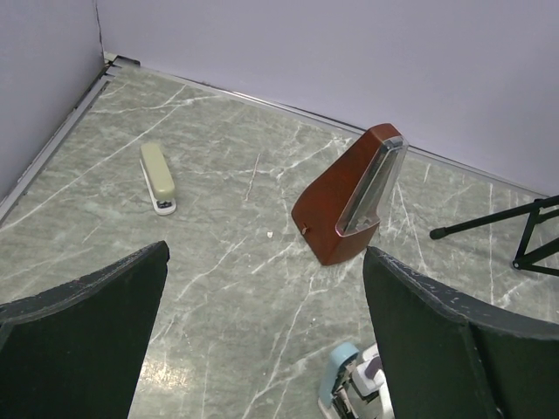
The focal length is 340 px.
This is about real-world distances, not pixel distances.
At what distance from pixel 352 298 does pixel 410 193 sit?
0.865 ft

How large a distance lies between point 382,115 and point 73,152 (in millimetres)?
550

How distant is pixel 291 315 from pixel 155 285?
33.6cm

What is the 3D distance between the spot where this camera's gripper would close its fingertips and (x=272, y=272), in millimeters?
330

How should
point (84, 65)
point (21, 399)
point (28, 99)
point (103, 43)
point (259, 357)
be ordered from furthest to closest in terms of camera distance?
point (103, 43) > point (84, 65) > point (28, 99) > point (259, 357) > point (21, 399)

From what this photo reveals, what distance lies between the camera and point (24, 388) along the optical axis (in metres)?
0.068

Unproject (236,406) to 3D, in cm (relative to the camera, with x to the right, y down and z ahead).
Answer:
(-4.6, 21.4, 37.3)

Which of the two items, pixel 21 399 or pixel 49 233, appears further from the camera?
pixel 49 233

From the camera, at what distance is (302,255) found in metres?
0.502

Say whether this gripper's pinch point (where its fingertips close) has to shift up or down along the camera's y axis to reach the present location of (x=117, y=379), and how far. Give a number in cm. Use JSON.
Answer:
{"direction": "down", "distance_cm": 3.4}

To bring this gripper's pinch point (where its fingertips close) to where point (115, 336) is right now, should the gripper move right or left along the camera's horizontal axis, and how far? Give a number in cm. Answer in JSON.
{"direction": "left", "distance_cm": 4.4}

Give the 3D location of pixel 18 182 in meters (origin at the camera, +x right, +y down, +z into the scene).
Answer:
(-0.349, -0.040, 0.455)

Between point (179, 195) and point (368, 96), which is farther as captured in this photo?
point (368, 96)

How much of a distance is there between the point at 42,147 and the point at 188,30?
307 millimetres

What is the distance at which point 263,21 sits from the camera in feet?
1.850

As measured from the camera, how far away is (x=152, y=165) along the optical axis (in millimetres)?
464

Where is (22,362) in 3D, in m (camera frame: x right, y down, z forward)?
(-0.050, 0.030, 0.066)

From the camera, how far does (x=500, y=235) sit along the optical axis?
643 mm

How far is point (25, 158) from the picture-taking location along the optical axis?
48.2 cm

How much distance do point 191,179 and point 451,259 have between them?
448 millimetres

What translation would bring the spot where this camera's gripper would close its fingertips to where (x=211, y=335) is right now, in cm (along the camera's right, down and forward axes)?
(-7.3, 13.0, 25.7)

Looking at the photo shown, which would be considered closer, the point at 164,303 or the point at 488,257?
the point at 164,303

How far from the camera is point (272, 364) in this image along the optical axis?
407 millimetres

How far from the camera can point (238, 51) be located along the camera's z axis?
0.613 metres

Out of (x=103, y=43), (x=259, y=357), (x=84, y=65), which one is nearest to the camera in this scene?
(x=259, y=357)

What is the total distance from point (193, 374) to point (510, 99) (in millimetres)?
690

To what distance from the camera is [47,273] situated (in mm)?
395
